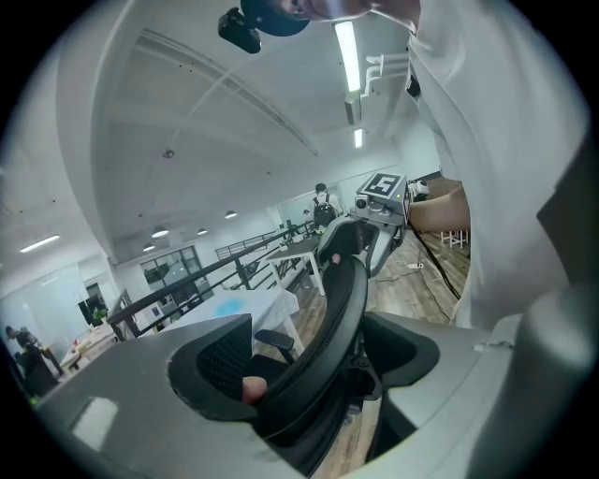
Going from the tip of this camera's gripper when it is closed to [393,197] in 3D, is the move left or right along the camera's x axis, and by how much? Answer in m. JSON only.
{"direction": "right", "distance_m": 0.134}

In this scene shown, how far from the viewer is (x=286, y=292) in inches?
41.69

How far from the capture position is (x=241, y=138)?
286.0cm

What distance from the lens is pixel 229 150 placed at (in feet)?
10.116

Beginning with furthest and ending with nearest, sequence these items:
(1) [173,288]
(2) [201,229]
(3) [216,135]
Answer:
(2) [201,229] > (3) [216,135] > (1) [173,288]

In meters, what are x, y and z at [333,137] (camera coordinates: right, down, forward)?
(1.066, -3.469, 4.050)

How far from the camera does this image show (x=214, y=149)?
9.076 ft

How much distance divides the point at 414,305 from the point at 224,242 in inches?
248.21

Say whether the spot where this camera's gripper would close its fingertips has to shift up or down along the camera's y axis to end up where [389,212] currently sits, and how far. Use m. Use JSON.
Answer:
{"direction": "up", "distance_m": 0.098}

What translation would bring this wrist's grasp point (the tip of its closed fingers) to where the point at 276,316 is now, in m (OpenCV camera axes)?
(-0.183, 0.477, 0.800)

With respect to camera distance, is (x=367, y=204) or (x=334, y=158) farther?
(x=334, y=158)

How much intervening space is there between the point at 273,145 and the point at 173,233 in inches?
194.06

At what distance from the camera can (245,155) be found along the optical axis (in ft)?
11.972

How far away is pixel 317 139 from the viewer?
4.067 metres

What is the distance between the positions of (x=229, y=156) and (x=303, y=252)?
11.186 ft

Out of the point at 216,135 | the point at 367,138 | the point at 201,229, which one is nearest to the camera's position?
the point at 216,135

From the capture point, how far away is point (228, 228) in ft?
18.400

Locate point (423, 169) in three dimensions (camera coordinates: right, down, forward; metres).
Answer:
(3.674, -2.148, 3.225)

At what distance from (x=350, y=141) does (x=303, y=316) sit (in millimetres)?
5826

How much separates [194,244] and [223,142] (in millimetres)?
4196

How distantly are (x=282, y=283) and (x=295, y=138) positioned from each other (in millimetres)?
3878

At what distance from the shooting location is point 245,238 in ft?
19.083

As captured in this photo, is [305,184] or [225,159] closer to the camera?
[225,159]

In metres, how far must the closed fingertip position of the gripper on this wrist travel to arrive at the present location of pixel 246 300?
1.089

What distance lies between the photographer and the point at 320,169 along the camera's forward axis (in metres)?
5.404

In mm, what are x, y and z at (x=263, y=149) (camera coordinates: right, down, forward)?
(-1128, -2712, 3686)
